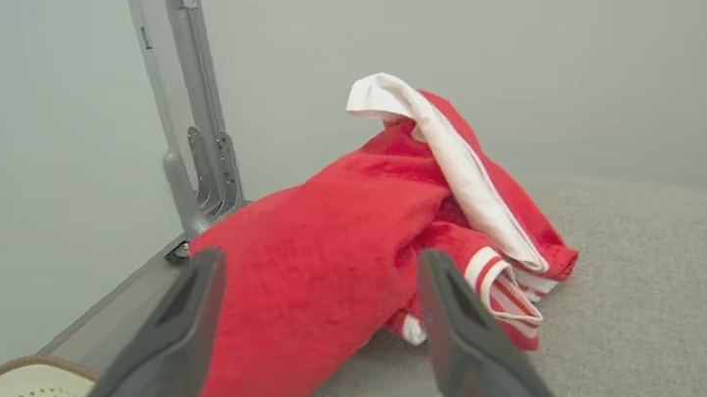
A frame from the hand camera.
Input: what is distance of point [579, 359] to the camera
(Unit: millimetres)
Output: 273 millimetres
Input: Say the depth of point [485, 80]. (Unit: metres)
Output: 0.631 metres
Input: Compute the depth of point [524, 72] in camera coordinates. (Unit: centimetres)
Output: 61.8 centimetres
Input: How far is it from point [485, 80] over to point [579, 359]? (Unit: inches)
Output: 16.9 inches
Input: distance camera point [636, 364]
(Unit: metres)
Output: 0.267 metres
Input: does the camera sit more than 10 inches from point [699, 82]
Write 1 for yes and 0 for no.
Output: 1
